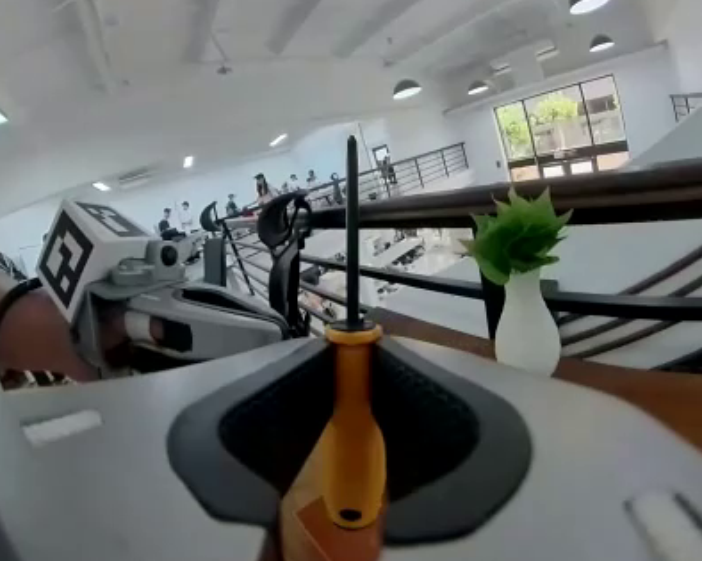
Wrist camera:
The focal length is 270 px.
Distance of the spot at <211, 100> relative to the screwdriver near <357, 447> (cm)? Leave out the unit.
552.9
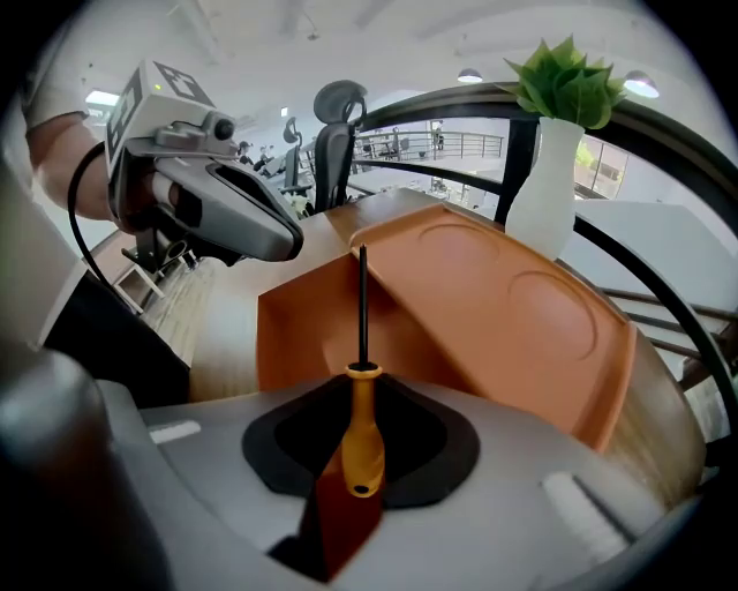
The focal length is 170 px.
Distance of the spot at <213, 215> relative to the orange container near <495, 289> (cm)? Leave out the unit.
20.7
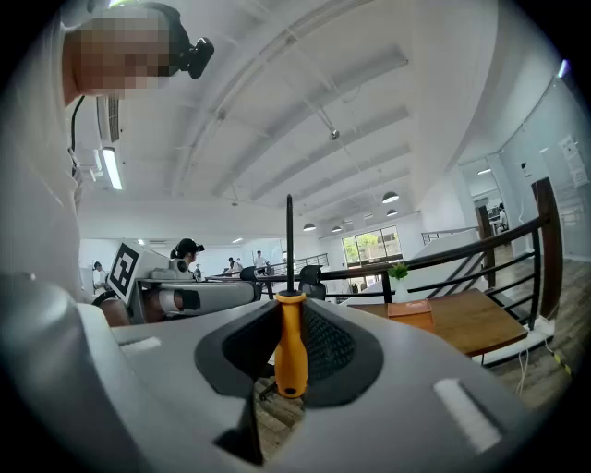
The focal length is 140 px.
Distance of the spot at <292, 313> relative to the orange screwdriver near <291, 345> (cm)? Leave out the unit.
3.1
